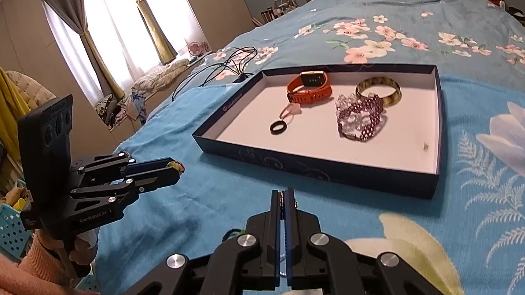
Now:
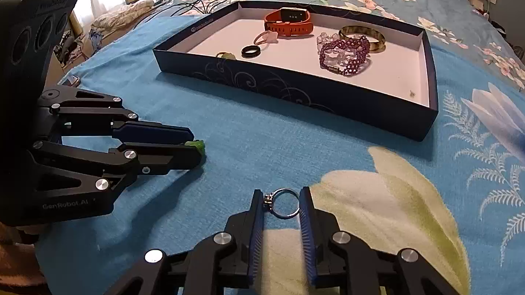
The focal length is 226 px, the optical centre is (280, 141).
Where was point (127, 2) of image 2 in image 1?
[162, 63]
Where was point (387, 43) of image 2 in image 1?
[403, 90]
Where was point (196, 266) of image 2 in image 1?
on the gripper
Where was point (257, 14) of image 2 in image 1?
[281, 80]
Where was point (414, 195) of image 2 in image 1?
[417, 254]
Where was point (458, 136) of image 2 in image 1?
[471, 182]
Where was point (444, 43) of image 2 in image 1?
[466, 58]
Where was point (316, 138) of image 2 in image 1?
[334, 212]
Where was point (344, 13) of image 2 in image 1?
[358, 67]
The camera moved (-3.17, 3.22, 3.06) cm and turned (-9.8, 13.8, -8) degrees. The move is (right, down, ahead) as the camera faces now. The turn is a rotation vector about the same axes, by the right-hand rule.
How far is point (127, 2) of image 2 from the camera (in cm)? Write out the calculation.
In image 1: (162, 63)
Lens distortion: too large to triangulate
Estimated depth ≈ 169.0 cm
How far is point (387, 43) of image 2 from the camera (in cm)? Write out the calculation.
In image 1: (403, 90)
Lens distortion: too large to triangulate
Estimated depth ≈ 25.4 cm
